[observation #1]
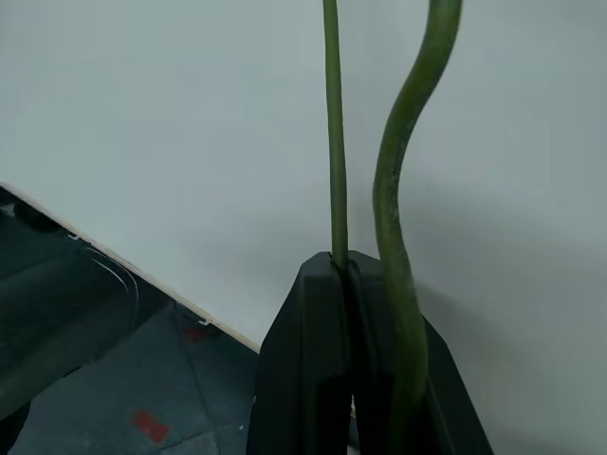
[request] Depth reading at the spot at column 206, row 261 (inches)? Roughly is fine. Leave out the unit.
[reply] 5
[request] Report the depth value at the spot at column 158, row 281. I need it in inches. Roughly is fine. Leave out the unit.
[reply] 5
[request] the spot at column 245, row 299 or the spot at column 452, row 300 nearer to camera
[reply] spot at column 452, row 300
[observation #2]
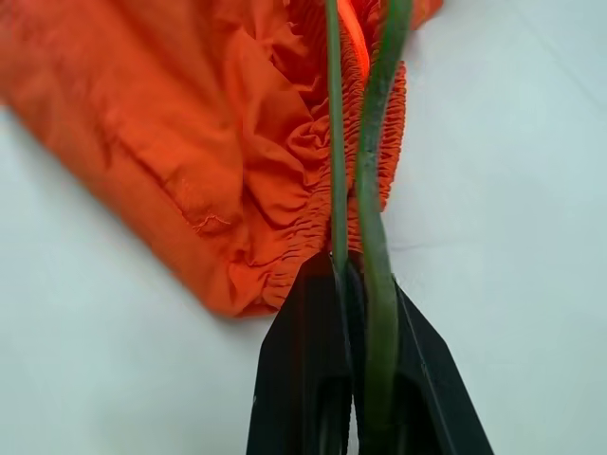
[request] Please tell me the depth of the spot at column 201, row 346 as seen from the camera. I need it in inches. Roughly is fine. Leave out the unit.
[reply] 5
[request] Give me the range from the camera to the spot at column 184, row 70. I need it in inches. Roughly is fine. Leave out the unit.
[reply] 6
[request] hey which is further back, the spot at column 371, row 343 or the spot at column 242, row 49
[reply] spot at column 242, row 49
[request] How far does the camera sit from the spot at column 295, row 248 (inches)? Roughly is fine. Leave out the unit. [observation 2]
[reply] 5
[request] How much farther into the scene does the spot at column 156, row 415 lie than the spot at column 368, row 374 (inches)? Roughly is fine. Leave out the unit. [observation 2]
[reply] 2
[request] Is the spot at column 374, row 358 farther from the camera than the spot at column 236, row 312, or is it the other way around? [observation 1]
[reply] spot at column 236, row 312
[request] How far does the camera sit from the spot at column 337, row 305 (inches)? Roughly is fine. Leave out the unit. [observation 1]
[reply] 3
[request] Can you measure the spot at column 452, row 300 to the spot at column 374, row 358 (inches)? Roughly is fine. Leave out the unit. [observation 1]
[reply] 2
